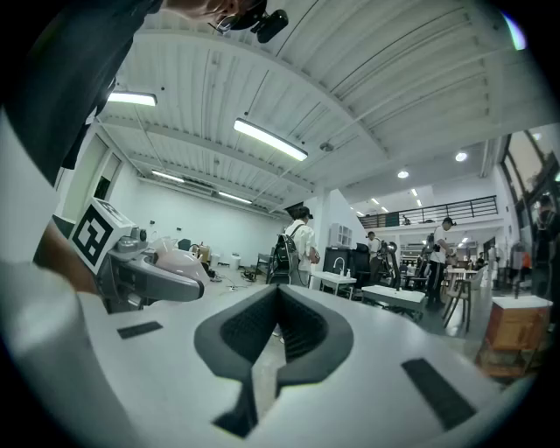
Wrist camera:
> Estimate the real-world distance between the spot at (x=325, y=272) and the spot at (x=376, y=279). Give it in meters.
1.00
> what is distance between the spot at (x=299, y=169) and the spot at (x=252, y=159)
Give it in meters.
1.04
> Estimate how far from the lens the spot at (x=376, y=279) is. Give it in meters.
2.01
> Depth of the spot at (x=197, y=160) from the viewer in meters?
2.92
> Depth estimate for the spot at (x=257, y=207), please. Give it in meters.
5.44
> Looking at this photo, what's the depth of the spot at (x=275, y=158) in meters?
2.57
